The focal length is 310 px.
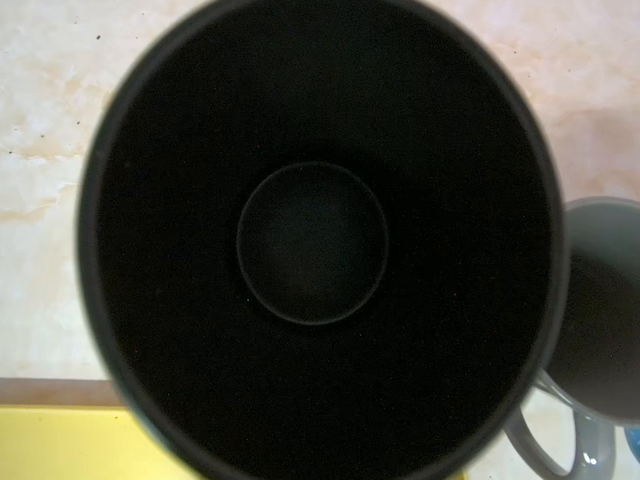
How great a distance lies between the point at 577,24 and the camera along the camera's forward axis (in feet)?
0.821

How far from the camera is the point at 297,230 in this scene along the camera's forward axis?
0.139 m

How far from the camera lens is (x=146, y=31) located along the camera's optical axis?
0.269 m

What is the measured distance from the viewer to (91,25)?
0.273m

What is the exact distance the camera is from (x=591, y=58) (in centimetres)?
24.6

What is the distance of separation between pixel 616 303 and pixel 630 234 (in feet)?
0.137

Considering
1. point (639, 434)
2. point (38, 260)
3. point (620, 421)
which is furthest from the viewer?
point (38, 260)

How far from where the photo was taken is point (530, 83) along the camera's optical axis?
24.5cm

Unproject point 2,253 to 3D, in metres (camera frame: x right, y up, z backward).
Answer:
(-0.251, -0.010, -0.250)

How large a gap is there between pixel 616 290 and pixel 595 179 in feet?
0.412

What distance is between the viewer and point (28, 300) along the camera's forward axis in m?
0.244

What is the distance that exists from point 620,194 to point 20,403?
472 mm

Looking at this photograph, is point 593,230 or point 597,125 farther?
point 597,125

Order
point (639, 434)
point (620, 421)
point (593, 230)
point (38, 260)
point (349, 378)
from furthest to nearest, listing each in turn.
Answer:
1. point (38, 260)
2. point (639, 434)
3. point (593, 230)
4. point (620, 421)
5. point (349, 378)

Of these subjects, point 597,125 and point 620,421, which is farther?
point 597,125

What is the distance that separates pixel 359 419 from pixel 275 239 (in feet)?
0.271

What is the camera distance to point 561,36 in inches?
9.82

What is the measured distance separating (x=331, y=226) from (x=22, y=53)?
338mm

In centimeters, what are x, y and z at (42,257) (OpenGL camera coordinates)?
(-21.8, -1.2, -24.7)

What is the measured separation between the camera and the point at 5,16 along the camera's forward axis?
27.9cm

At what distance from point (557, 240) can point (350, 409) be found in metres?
0.057

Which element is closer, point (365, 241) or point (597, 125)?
point (365, 241)

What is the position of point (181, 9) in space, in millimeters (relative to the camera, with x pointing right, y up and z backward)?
(-125, 195, -271)
